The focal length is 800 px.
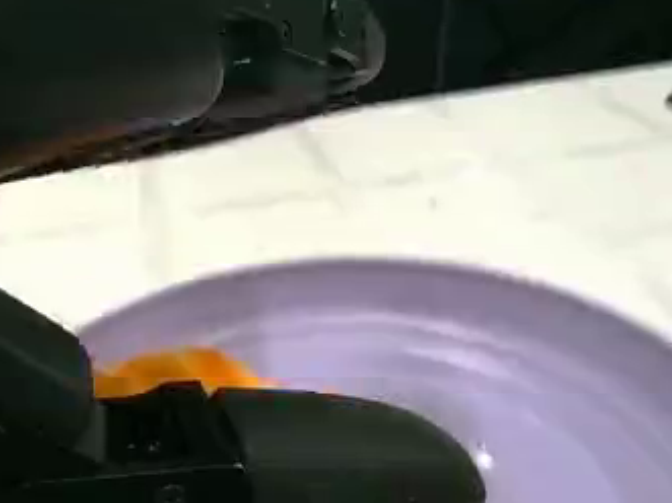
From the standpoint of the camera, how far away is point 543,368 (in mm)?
249

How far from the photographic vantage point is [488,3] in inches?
29.47

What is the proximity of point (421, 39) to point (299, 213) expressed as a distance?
40.8cm

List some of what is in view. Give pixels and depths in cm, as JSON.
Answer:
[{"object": "purple plate", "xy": [632, 495], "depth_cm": 21.1}]

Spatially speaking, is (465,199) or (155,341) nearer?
(155,341)

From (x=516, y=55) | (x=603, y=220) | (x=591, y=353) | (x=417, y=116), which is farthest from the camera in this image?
(x=516, y=55)

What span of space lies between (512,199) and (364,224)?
2.86 inches

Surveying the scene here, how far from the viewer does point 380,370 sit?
25.8cm

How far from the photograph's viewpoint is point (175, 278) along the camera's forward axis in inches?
13.16

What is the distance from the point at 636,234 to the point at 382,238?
0.348ft

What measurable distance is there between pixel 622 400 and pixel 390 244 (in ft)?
0.467

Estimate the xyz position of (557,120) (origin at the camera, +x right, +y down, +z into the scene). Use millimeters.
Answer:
(127, -76, 492)

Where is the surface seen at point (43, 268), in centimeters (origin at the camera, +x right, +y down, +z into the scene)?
(-13.0, 0.7, 34.5)

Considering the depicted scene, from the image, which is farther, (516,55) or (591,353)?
(516,55)

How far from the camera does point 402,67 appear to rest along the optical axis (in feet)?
2.469

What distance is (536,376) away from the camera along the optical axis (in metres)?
0.248

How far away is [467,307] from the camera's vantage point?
265mm

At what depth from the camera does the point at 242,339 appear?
0.261m
